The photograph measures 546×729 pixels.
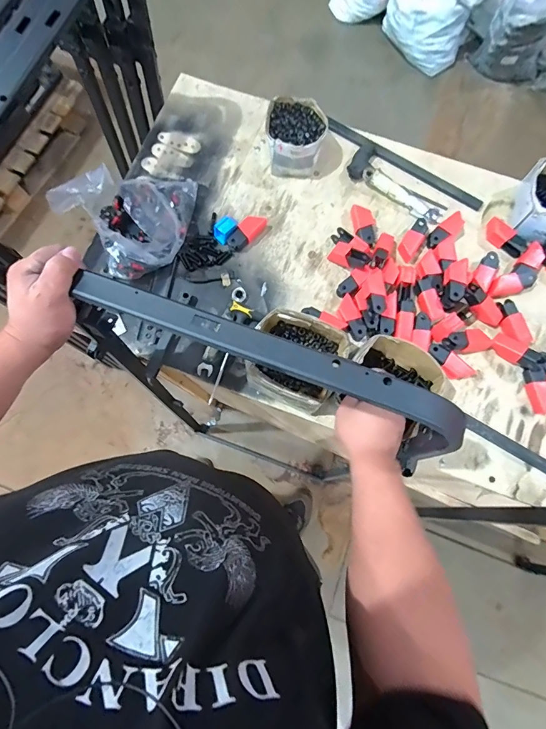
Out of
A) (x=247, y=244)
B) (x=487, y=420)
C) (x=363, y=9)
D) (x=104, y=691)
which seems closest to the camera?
(x=104, y=691)

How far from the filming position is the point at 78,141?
5.883ft

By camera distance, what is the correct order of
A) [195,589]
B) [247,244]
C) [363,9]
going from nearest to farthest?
[195,589], [247,244], [363,9]

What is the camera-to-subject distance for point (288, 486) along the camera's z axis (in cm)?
137.4

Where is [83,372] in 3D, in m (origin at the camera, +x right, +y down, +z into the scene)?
(-0.743, 0.033, 1.494)

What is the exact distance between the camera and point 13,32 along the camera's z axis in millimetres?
494

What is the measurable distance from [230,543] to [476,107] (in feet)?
8.317

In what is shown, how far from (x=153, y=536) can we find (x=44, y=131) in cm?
202.1

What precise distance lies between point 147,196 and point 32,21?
0.281 meters

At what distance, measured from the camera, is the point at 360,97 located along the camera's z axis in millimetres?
2088

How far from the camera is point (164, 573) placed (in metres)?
0.255

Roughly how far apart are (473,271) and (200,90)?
0.704 meters

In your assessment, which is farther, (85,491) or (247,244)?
(247,244)

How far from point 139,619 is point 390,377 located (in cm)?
27.2

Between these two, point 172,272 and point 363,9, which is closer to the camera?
point 172,272

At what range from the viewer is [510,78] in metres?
2.050

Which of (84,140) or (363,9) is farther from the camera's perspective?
(363,9)

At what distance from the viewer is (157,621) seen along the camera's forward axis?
22.6 cm

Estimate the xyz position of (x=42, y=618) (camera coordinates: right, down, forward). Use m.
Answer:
(-0.120, 0.132, 0.199)

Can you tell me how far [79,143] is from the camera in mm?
1780

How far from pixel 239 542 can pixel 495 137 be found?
2.345 meters

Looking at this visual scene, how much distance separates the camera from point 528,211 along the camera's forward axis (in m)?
0.727

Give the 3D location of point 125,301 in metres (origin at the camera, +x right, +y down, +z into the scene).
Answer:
(-0.149, -0.064, 0.387)
